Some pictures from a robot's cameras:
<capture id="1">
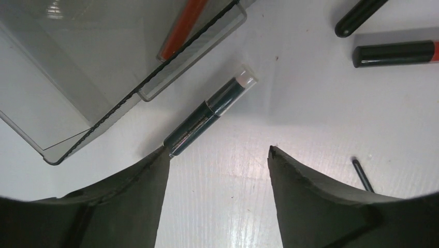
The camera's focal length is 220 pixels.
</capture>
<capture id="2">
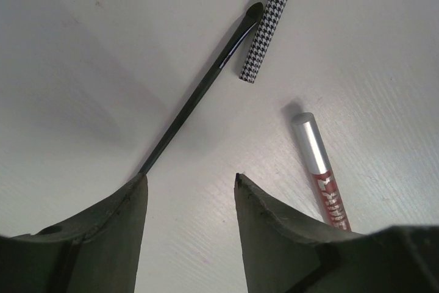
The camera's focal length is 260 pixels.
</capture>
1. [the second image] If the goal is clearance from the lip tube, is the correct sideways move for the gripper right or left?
Left
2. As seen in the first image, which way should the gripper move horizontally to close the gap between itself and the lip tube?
Right
